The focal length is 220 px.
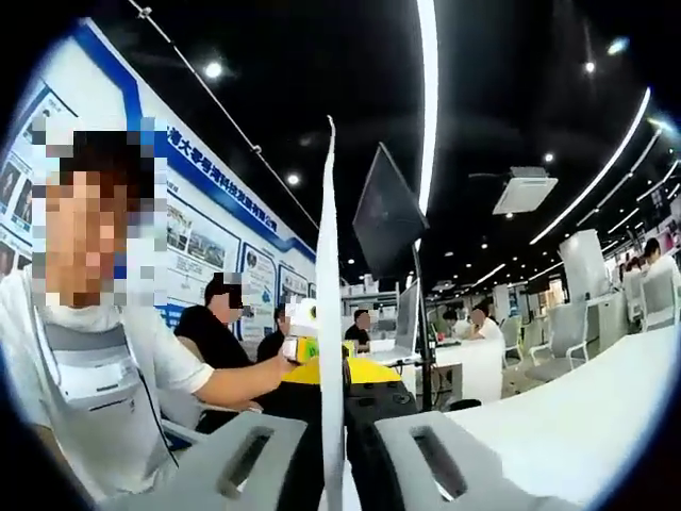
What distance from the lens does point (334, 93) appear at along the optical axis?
5.498ft

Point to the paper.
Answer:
(329,309)

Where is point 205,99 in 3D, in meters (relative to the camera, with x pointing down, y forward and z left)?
(-1.531, 1.449, 1.294)

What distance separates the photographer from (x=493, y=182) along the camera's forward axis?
8.594ft

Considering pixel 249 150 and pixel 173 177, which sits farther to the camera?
pixel 249 150

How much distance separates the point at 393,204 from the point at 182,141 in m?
1.91

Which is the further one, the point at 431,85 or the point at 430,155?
the point at 430,155

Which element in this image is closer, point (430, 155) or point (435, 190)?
point (430, 155)

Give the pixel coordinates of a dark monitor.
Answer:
(387, 218)

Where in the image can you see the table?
[564,415]

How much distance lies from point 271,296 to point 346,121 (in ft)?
7.13

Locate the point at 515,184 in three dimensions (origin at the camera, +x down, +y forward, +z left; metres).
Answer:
(-0.968, 2.147, -2.278)

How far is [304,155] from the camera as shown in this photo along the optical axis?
2.47 metres

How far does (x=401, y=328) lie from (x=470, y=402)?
48.15 inches

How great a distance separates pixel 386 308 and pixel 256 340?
10.625 feet

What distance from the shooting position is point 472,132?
1917 millimetres

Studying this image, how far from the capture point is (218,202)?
1912mm

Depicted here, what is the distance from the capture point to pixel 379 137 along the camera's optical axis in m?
2.20

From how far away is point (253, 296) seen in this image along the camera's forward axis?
2282 millimetres

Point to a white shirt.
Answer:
[80,373]

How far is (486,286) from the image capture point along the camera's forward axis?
16.348 feet
